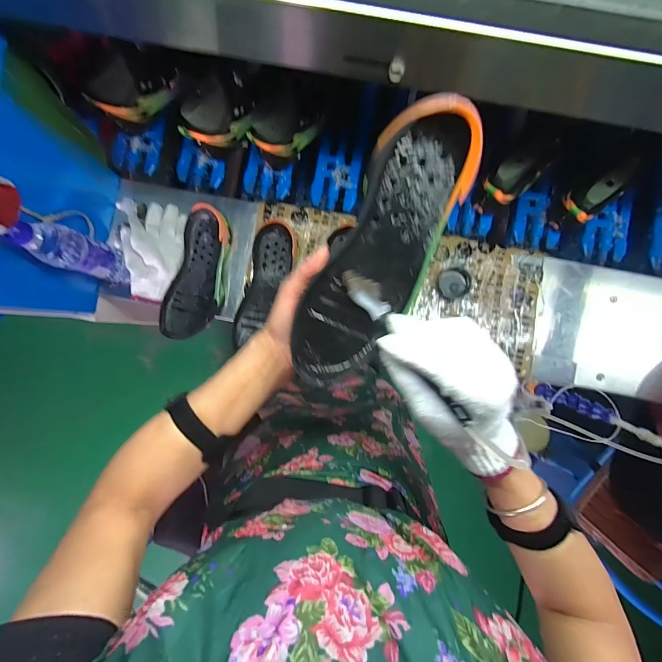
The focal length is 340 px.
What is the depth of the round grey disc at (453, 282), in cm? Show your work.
Edges: (435, 284), (471, 284)
True size ≈ 6.8 cm
Apparent size = 471 − 435 = 36 px
Distance = focal length × true size ÷ apparent size = 340 × 6.8 ÷ 36 = 64.2 cm
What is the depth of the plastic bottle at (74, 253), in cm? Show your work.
Edges: (4, 234), (129, 275)
True size ≈ 21.3 cm
Apparent size = √((129 − 4)² + (275 − 234)²) = 132 px
Distance = focal length × true size ÷ apparent size = 340 × 21.3 ÷ 132 = 54.9 cm
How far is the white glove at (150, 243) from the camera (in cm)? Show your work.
Edges: (153, 201), (153, 302)
True size ≈ 18.8 cm
Apparent size = 302 − 201 = 101 px
Distance = focal length × true size ÷ apparent size = 340 × 18.8 ÷ 101 = 63.3 cm
